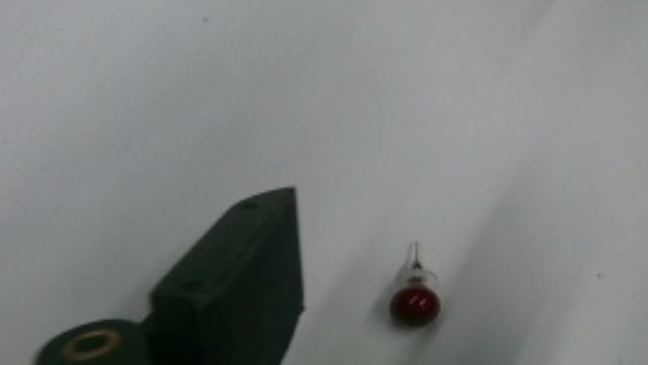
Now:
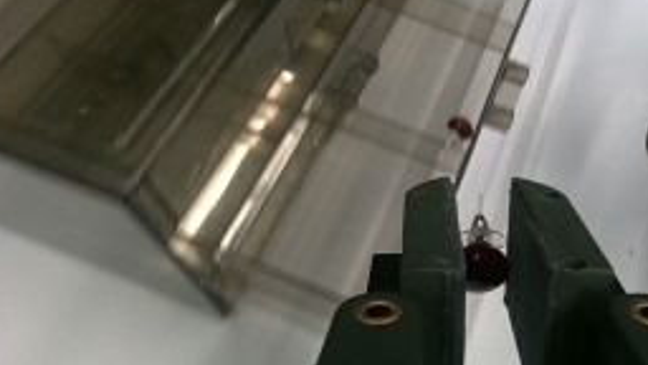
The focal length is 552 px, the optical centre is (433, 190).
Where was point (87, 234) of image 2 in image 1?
out of view
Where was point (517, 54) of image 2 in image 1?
out of view
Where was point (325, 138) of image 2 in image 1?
out of view
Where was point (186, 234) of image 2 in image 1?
out of view
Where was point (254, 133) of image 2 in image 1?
out of view
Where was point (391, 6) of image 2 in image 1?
out of view
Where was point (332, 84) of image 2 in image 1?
out of view
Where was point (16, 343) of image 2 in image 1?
out of view
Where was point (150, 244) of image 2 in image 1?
out of view
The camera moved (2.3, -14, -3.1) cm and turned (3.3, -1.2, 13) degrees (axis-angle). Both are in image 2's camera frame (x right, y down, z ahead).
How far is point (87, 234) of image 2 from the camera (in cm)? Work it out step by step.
Same point in image 1: out of view, so can't triangulate
Depth: about 17.5 cm
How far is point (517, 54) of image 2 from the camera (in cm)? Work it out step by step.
Same point in image 1: out of view, so can't triangulate
Depth: about 30.2 cm
